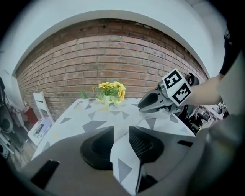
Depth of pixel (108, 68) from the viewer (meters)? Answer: 0.427
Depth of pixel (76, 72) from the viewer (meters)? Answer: 0.400
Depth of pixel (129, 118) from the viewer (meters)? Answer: 0.314
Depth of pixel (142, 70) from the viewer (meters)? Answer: 0.463
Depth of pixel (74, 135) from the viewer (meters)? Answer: 0.183
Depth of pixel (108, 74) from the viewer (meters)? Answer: 0.449
